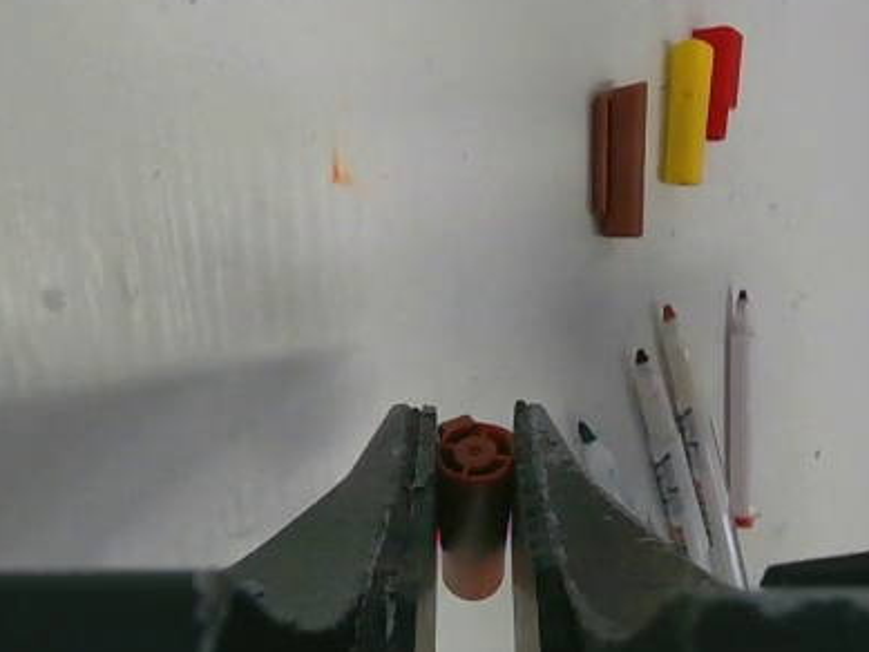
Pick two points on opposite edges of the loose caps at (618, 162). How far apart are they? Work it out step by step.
Actual size ≈ 4.0 cm
Endpoints: (618, 85), (618, 237)
Apparent size = 237 - 85 = 152 px
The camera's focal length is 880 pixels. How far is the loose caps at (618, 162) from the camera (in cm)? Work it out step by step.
Distance = focal length * actual size / apparent size = 880 * 4.0 / 152 = 23.2 cm
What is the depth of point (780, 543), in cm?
35.9
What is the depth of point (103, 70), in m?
0.132
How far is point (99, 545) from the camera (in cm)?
13.7
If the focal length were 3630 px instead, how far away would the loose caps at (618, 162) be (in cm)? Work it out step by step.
Distance = focal length * actual size / apparent size = 3630 * 4.0 / 152 = 95.5 cm
